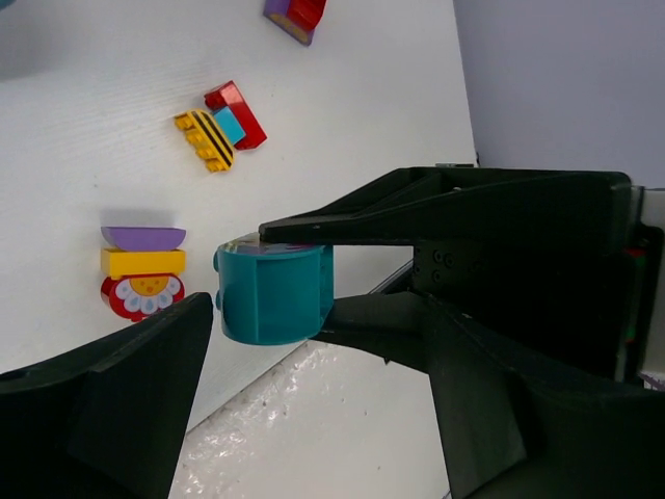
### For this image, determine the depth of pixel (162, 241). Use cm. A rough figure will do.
35

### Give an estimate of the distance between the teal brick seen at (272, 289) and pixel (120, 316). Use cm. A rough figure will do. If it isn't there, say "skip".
26

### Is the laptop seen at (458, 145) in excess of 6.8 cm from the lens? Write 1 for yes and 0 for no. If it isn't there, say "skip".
skip

